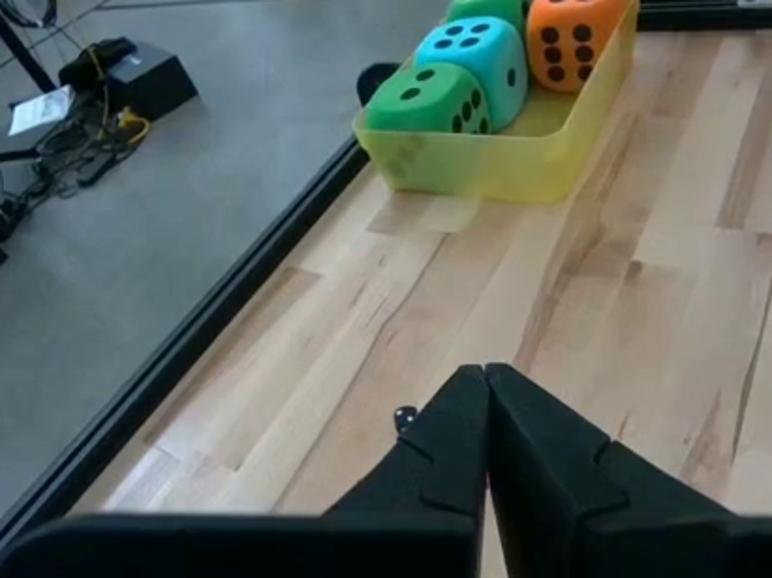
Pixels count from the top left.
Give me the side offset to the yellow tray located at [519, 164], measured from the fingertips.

2.2in to the right

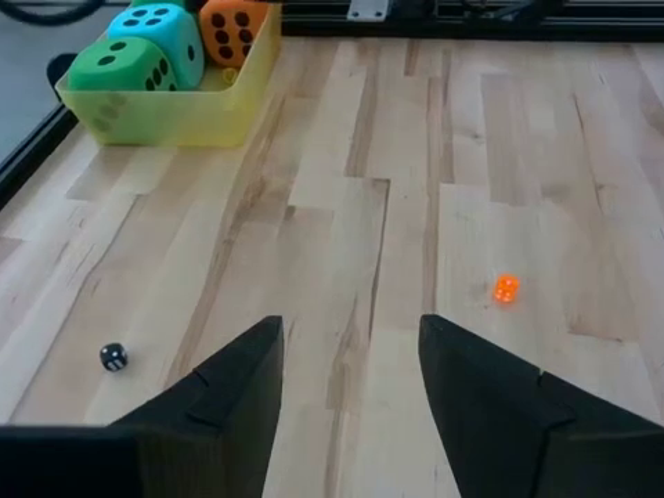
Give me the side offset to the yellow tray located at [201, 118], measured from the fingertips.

4.7in to the left

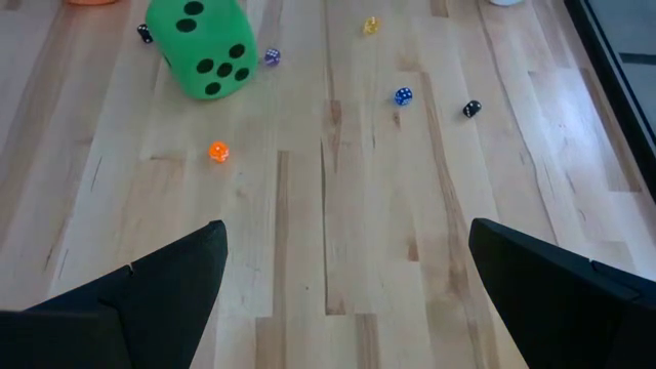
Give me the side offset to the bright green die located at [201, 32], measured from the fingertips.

4.7in to the left

